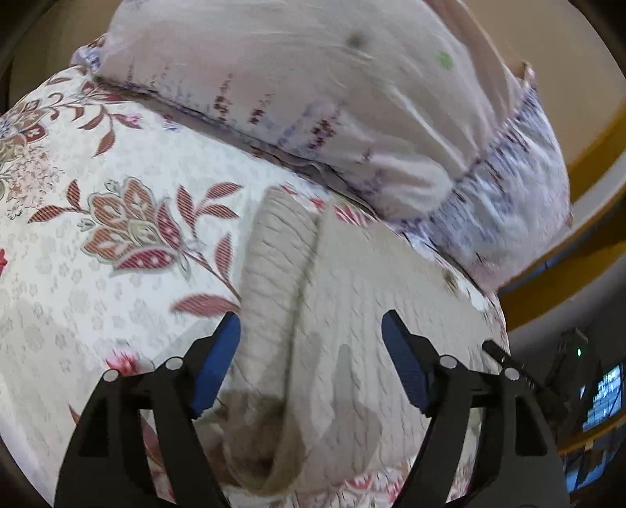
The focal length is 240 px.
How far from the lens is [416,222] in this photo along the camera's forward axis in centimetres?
33.5

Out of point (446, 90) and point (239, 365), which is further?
point (446, 90)

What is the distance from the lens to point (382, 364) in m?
0.180

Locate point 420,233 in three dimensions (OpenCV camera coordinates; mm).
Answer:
(173, -36, 355)

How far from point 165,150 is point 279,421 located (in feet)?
0.723

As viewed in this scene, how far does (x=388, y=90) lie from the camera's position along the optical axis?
6.90 inches

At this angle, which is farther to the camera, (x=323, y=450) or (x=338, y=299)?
(x=338, y=299)

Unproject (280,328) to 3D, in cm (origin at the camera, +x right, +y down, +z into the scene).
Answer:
(-1.9, 4.5, 14.4)

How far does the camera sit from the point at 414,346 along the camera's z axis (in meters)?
0.085

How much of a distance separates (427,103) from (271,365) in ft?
0.885

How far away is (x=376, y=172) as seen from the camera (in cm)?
25.5

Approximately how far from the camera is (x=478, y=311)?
0.415 meters

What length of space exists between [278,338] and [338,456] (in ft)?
0.301

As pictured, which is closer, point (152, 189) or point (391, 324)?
point (391, 324)

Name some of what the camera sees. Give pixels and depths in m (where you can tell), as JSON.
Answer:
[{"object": "lit blue screen", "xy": [602, 395]}, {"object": "bedspread", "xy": [117, 297], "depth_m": 0.098}]

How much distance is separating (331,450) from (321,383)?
4.8 cm

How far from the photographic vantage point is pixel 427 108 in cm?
19.4

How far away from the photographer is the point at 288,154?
25.0 cm
